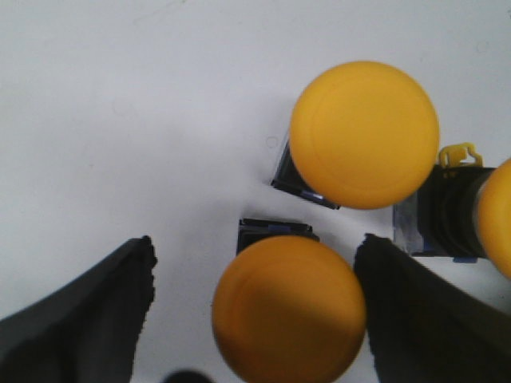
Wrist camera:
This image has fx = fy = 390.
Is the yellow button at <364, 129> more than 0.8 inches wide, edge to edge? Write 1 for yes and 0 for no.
1
